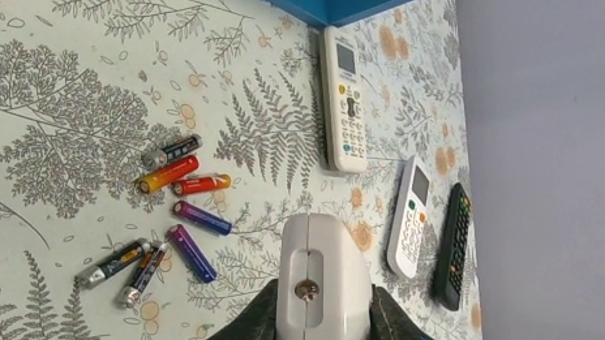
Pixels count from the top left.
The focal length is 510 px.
1. How big is the white remote control at pixel (x=339, y=73) along its longest side?
about 13.2 cm
2. Which of the black remote or the white remote control at pixel (x=339, y=73) is the shorter distance from the camera?
the white remote control
